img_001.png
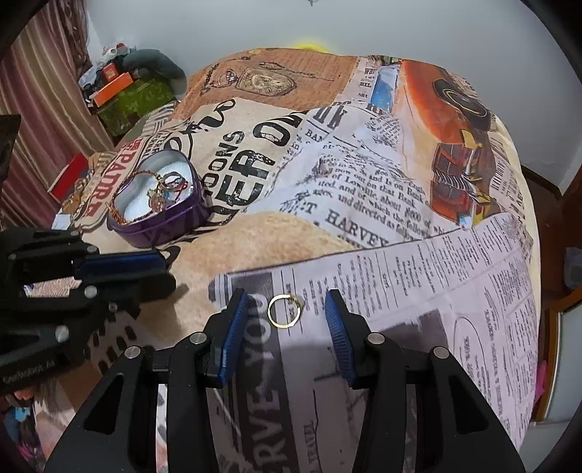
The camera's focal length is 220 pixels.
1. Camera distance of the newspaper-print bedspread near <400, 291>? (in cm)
13
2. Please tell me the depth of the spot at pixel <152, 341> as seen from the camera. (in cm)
11
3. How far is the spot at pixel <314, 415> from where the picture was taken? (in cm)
8
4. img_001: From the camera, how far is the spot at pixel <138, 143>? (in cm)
27
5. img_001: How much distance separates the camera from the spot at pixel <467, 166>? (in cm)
26
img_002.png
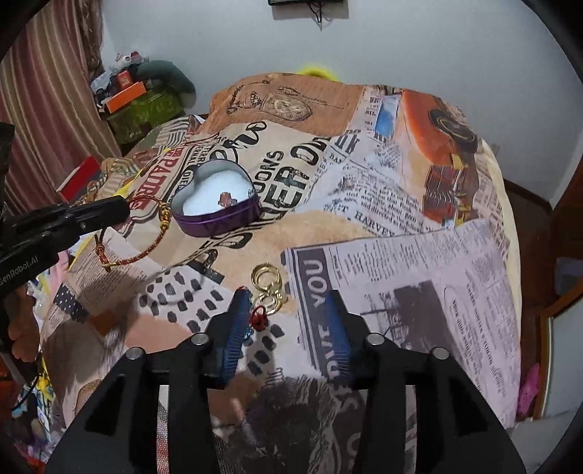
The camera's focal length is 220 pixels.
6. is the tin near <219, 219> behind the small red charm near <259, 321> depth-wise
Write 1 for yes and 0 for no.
1
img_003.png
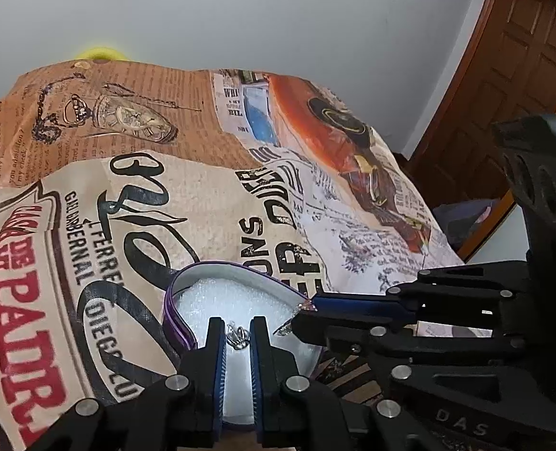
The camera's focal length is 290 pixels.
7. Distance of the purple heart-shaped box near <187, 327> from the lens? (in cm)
14
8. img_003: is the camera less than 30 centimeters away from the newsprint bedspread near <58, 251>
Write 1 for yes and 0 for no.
1
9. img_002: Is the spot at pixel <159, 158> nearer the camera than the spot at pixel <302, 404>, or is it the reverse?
spot at pixel <302, 404>
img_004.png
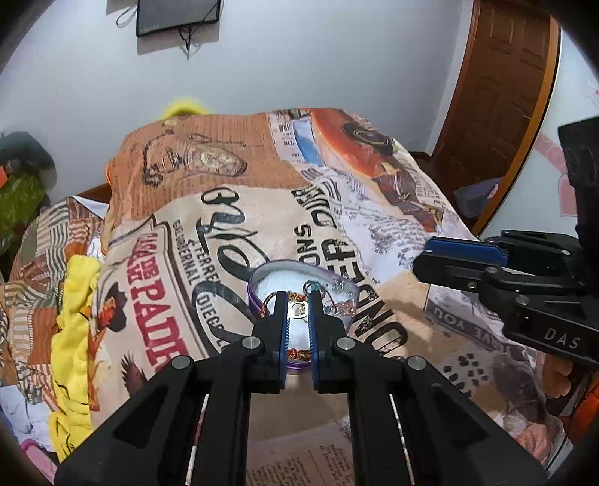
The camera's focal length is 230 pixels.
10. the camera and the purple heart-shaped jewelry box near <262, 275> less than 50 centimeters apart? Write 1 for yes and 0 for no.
1
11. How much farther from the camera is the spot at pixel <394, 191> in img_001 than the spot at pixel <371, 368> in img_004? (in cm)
10
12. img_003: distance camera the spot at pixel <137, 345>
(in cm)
15
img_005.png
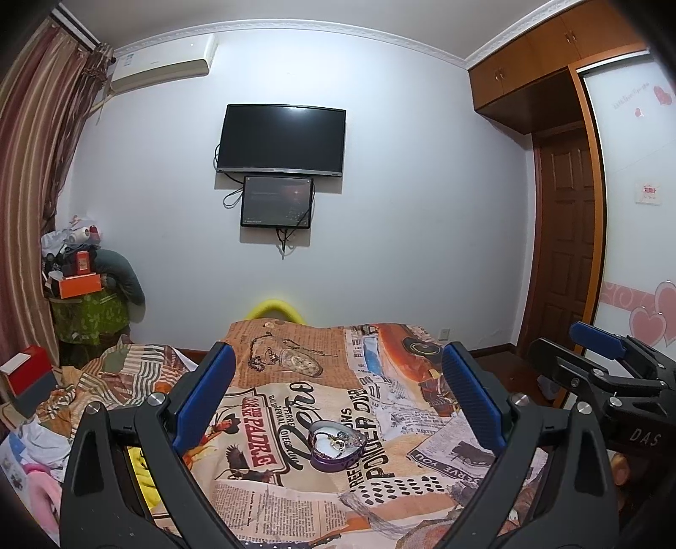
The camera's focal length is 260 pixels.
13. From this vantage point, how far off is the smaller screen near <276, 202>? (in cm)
139
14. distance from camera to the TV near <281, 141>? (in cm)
134
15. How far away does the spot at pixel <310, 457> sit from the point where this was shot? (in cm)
35
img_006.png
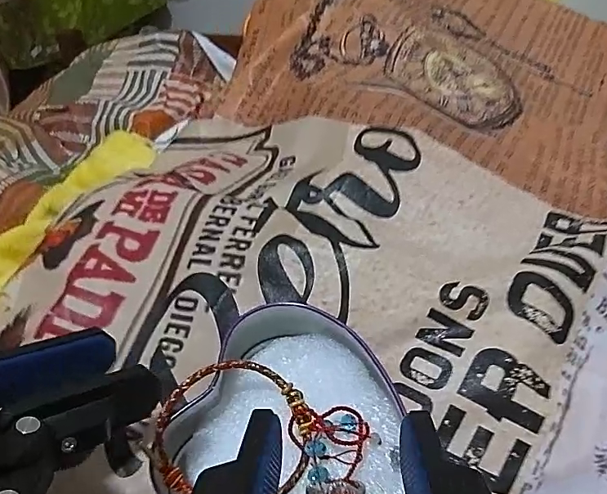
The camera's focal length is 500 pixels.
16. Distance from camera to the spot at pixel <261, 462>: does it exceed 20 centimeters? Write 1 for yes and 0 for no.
0
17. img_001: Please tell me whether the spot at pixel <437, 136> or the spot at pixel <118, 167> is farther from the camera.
spot at pixel <437, 136>
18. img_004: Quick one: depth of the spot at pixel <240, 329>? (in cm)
19
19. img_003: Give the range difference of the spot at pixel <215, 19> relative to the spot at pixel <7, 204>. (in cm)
77
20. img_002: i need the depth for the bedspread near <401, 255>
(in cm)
21
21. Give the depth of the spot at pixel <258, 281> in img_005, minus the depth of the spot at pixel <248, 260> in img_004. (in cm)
127
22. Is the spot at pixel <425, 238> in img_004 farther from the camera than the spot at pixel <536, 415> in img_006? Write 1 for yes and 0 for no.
1
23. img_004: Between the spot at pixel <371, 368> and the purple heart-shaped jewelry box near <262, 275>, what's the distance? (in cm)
16
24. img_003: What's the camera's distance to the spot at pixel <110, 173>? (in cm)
26
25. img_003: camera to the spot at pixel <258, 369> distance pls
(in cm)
9
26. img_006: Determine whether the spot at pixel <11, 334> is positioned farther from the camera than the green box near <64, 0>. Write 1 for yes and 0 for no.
0
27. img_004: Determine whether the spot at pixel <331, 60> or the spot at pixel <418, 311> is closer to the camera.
spot at pixel <418, 311>
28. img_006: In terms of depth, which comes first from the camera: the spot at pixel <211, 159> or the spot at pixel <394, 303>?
spot at pixel <394, 303>
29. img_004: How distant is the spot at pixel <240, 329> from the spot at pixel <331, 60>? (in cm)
147
